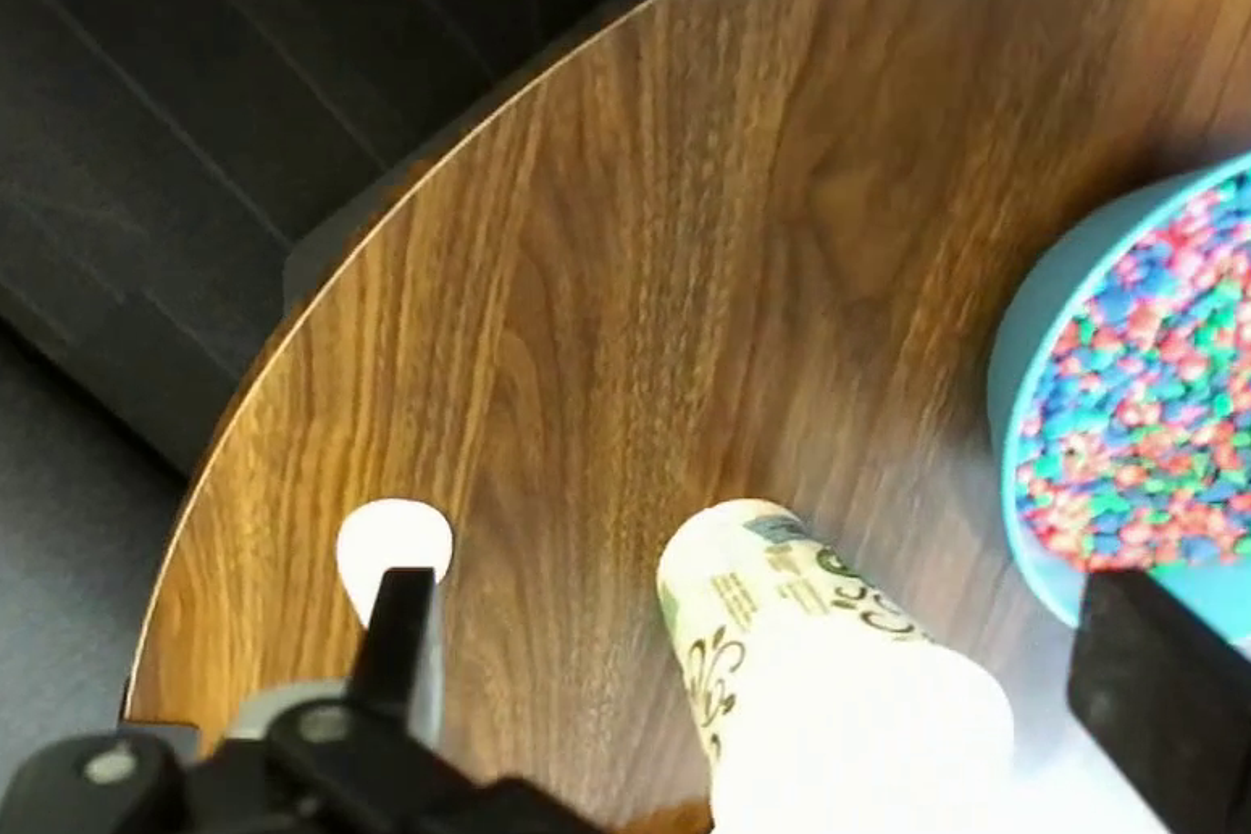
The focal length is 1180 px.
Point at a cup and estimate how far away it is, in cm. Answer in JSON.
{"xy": [765, 628], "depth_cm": 34.5}
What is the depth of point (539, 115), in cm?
35.0
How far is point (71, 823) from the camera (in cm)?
9.9
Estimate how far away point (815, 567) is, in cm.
37.3
